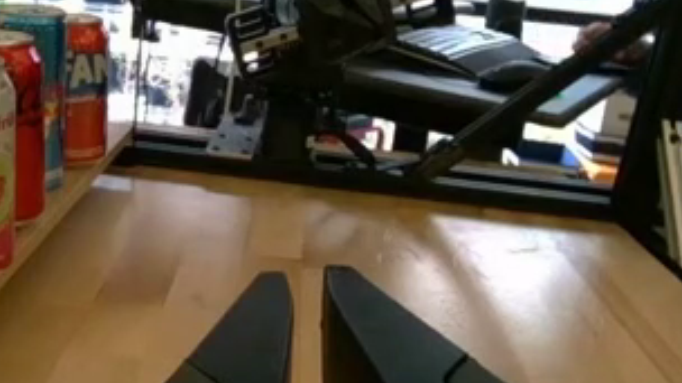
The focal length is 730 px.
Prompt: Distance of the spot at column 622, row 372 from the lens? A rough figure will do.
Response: around 0.50 metres

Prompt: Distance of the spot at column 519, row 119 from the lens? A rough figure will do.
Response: around 0.79 metres

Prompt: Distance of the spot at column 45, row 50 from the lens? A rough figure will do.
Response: around 0.47 metres

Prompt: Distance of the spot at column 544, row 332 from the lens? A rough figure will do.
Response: around 0.54 metres

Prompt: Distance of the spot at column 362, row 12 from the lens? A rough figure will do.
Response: around 0.57 metres

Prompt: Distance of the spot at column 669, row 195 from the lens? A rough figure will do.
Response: around 0.74 metres

